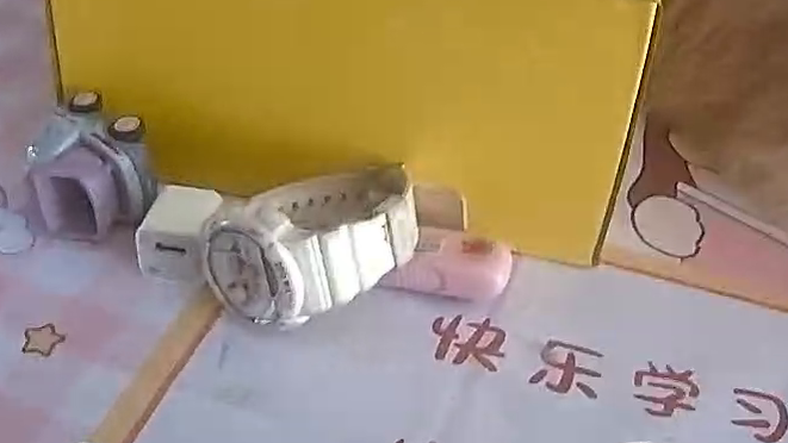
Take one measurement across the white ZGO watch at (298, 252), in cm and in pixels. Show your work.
True size ≈ 7.8 cm
Edge pixels: (206, 282), (415, 215)
Size in the image = √((415 − 206)² + (282 − 215)²) = 219 px
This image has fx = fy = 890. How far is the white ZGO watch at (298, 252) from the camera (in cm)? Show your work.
Depth = focal length × true size / size in the image = 890 × 7.8 / 219 = 31.7 cm
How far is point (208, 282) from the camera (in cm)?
33.6
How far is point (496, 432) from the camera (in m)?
0.288
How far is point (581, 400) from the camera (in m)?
0.300
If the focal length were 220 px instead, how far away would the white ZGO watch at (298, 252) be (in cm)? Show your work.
Depth = focal length × true size / size in the image = 220 × 7.8 / 219 = 7.8 cm
